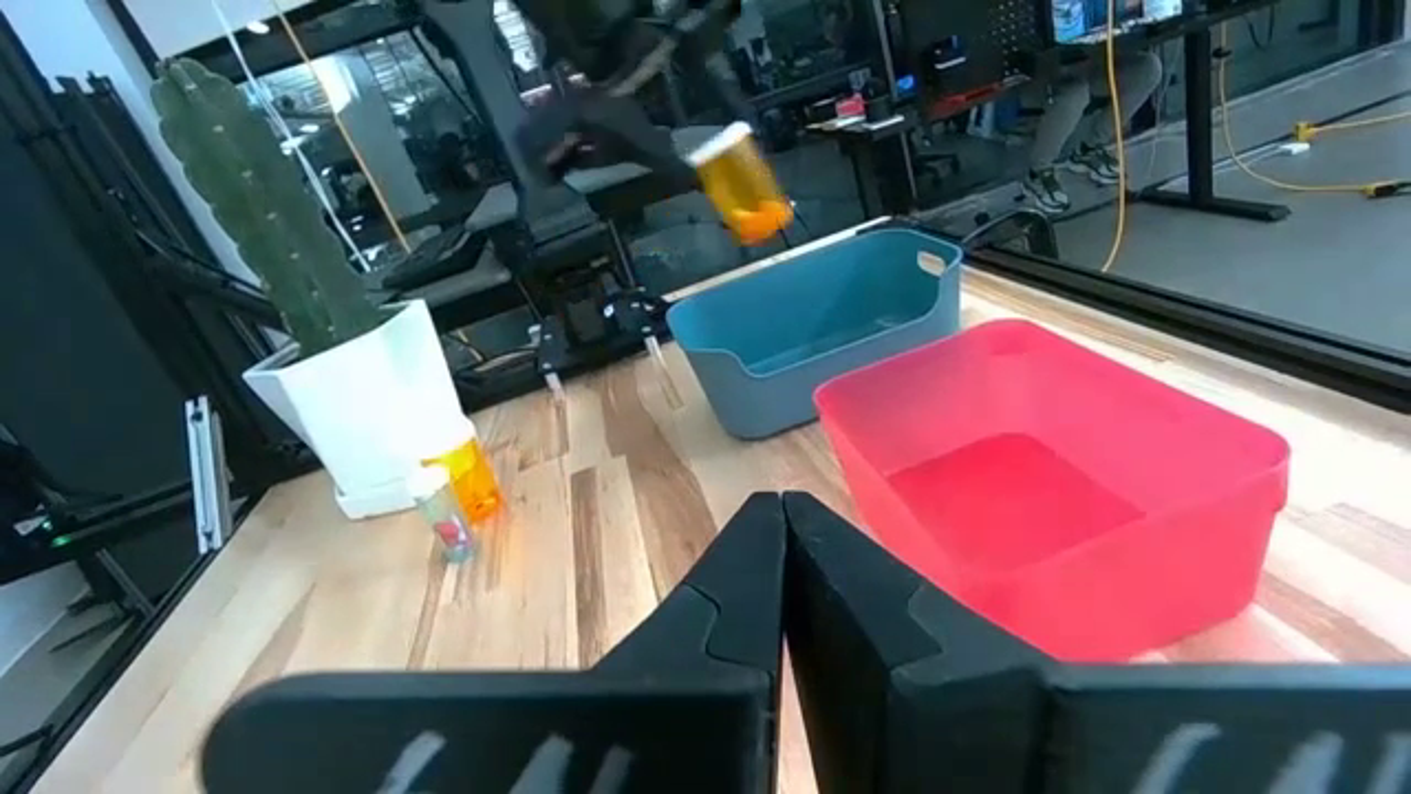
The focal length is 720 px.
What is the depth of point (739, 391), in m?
0.479
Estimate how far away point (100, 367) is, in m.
1.880
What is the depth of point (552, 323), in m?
0.819
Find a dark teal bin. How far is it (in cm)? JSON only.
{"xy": [854, 301], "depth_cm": 61.1}
